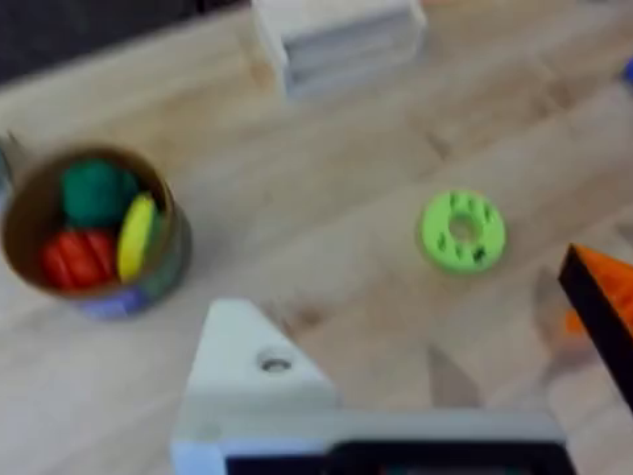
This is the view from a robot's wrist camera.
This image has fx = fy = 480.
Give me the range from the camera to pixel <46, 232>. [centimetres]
46.4 centimetres

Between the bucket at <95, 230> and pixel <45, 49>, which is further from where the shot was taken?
Pixel <45, 49>

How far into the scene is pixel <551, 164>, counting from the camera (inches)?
22.0 inches

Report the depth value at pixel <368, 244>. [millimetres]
517 millimetres

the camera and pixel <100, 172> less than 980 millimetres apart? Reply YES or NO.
YES

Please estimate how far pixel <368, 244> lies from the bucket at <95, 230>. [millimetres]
268 millimetres

